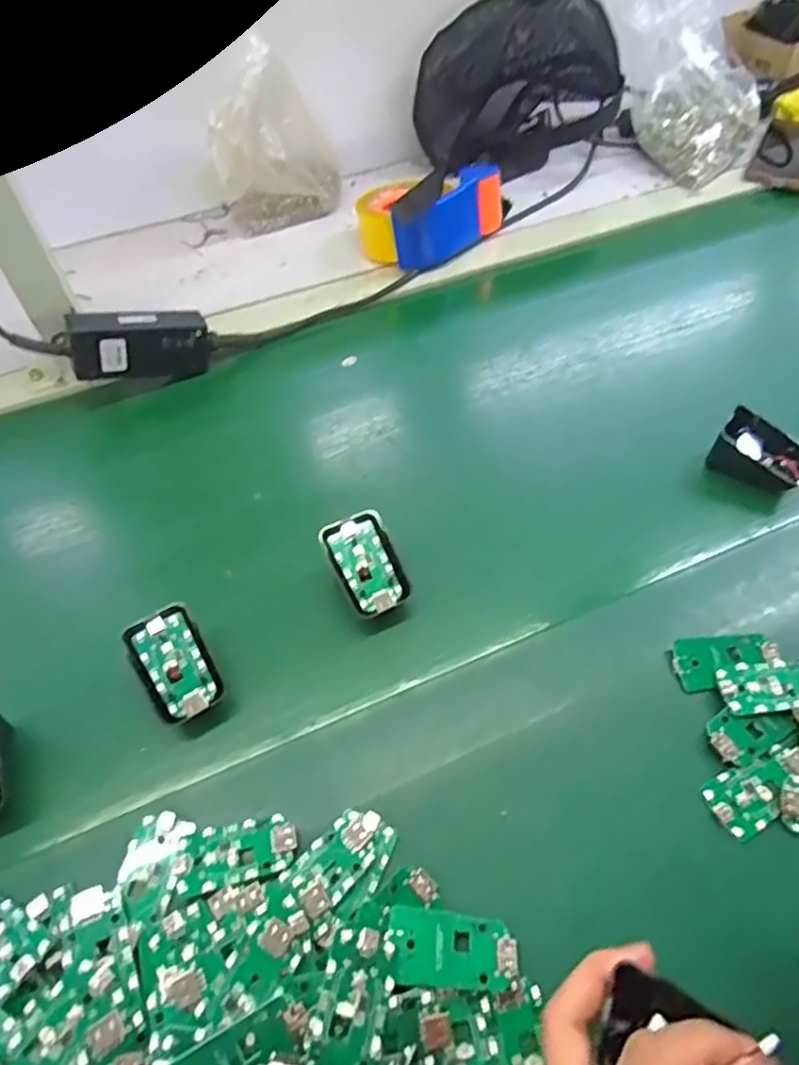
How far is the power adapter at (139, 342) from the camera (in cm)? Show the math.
Edge pixels: (69, 348), (212, 344)
Actual size: about 12.7 cm
Size in pixels = sqrt((212 - 69)^2 + (348 - 344)^2) = 143 px
Focal length: about 630 px
Depth = focal length * actual size / size in pixels = 630 * 12.7 / 143 = 56.0 cm
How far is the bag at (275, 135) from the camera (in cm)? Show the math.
Edge pixels: (250, 33), (311, 220)
Actual size: about 22.1 cm
Size in pixels = sqrt((311 - 250)^2 + (220 - 33)^2) = 197 px
Depth = focal length * actual size / size in pixels = 630 * 22.1 / 197 = 70.7 cm
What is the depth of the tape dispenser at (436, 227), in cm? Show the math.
Edge pixels: (359, 241), (505, 208)
Actual size: about 16.3 cm
Size in pixels = sqrt((505 - 359)^2 + (241 - 208)^2) = 150 px
Depth = focal length * actual size / size in pixels = 630 * 16.3 / 150 = 68.5 cm
